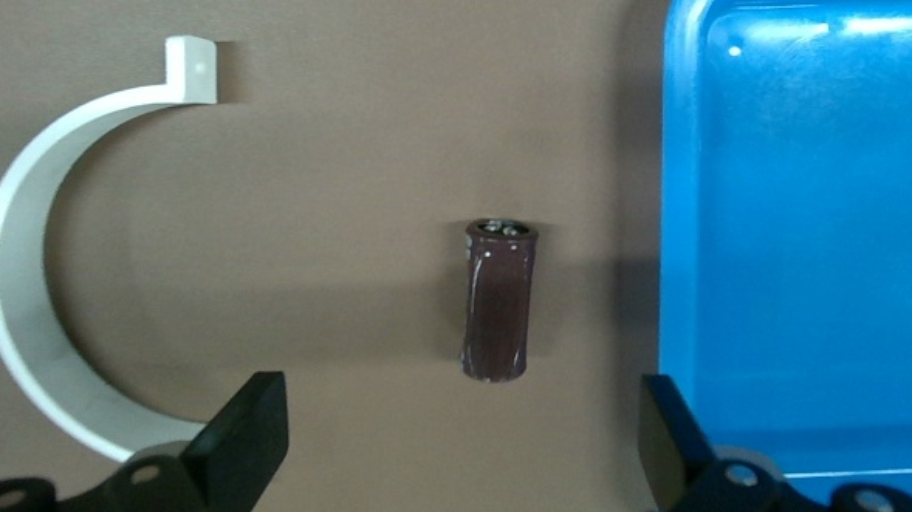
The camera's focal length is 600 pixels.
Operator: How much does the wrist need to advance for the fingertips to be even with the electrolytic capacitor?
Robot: 76 millimeters
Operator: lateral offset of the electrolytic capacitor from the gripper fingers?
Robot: right: 10 millimeters
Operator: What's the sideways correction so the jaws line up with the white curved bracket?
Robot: left: 189 millimeters
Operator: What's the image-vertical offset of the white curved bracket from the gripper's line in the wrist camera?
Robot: up: 19 millimeters
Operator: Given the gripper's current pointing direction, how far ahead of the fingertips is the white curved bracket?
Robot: 85 millimeters
